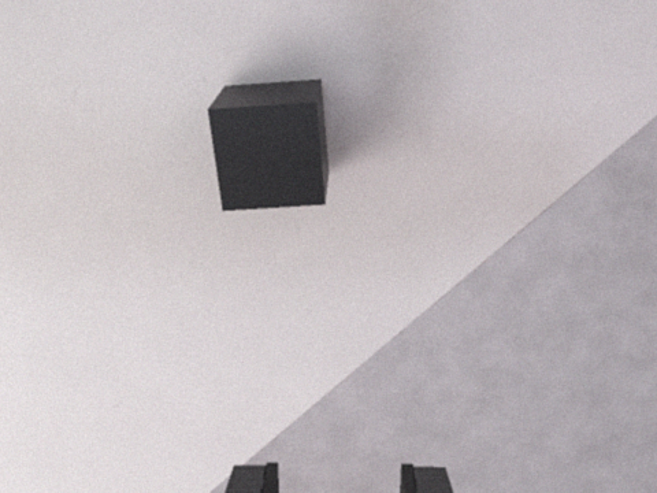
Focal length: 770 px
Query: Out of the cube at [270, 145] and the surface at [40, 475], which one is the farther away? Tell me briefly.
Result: That's the surface at [40, 475].
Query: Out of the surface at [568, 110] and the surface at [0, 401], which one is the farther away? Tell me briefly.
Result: That's the surface at [0, 401].
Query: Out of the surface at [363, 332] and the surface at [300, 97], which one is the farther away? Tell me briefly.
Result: That's the surface at [363, 332].
